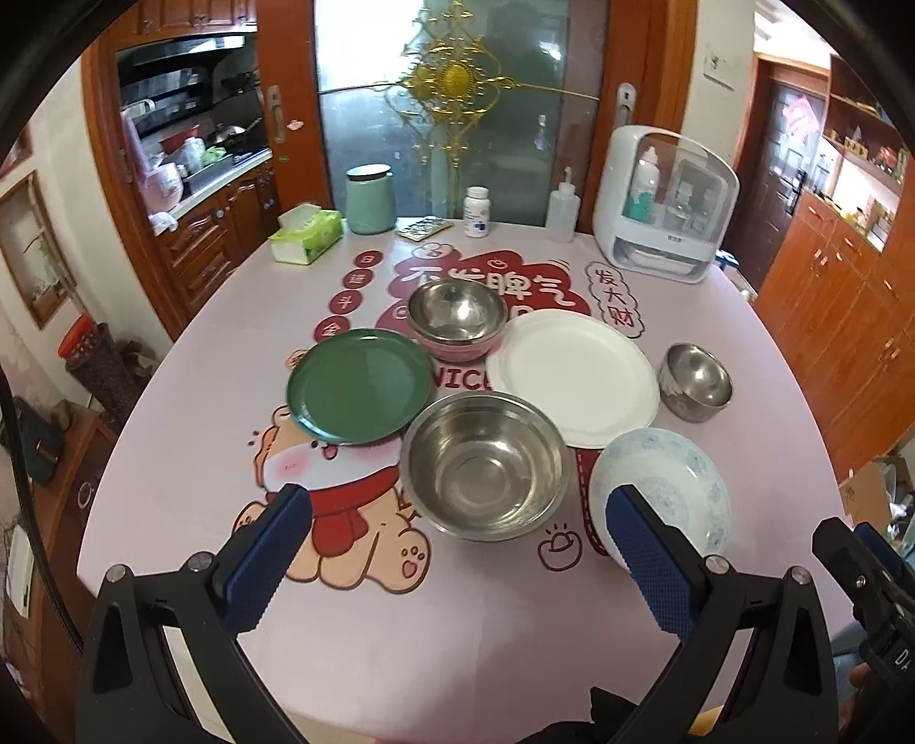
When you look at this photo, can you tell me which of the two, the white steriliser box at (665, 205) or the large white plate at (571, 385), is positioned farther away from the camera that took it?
The white steriliser box lies farther out.
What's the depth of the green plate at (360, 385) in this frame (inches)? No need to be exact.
Around 16 in.
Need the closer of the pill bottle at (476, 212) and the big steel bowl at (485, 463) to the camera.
The big steel bowl is closer to the camera.
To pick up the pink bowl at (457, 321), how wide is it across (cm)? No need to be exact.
Looks like 12 cm.
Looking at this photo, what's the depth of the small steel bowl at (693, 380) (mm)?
Somewhere near 397 mm.
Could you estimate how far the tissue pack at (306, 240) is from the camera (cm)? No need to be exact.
Looks like 57 cm.
